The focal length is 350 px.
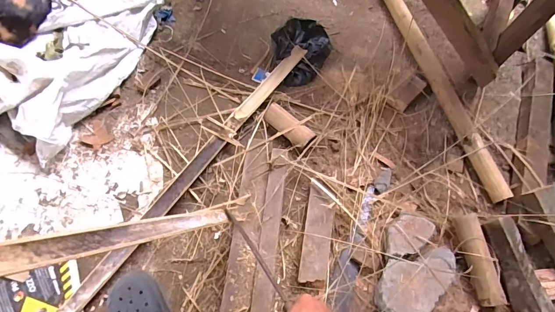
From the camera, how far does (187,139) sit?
86.9cm

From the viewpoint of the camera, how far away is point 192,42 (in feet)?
3.230

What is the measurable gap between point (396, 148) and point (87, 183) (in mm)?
765

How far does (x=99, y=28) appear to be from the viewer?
956mm

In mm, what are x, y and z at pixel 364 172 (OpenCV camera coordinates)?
(213, 40, 841)

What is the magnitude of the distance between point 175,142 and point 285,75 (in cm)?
33.1

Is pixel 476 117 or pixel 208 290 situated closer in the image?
pixel 208 290

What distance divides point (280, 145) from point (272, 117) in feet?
0.238

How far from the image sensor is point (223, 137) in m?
0.843

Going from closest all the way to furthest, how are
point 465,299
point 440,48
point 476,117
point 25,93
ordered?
point 465,299, point 25,93, point 476,117, point 440,48

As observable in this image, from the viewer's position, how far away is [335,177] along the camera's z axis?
819 millimetres

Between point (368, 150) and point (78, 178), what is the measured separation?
0.716 meters

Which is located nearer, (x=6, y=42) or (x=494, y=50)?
(x=494, y=50)

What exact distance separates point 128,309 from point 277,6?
892 millimetres

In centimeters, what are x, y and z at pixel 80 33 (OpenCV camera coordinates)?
(-54.0, -33.5, 94.7)

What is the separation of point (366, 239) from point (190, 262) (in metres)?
0.391

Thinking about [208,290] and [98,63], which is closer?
[208,290]

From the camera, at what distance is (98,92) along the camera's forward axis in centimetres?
88.3

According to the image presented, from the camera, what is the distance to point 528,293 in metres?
0.680

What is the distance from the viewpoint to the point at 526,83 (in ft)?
3.052

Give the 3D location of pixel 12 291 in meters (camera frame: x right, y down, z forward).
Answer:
(-0.552, 0.283, 0.722)

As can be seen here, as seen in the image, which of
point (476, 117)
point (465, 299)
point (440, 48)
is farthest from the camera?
point (440, 48)

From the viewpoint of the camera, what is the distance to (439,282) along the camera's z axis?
679mm
